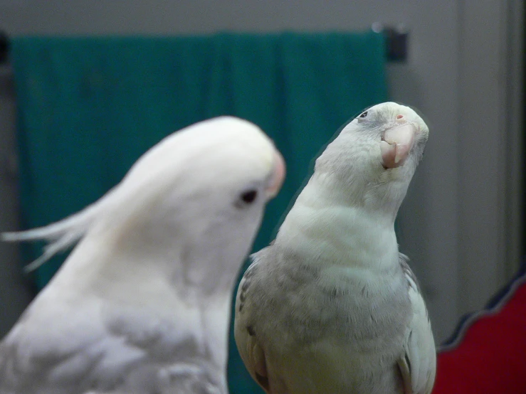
Seen from the camera, the teal towel lies at a depth of 1.10 m.
Pixel [519, 19] lies at roughly 1.21 m from the camera.
The distance from the camera to pixel [75, 62] comes out to 1.07 m.
Along the camera's viewing axis, pixel [200, 169] is 0.47 m out.
The image puts pixel [217, 8] at a depth of 1.17 m.
From pixel [217, 8] to the teal towel at [176, 94] it is 0.17 m.
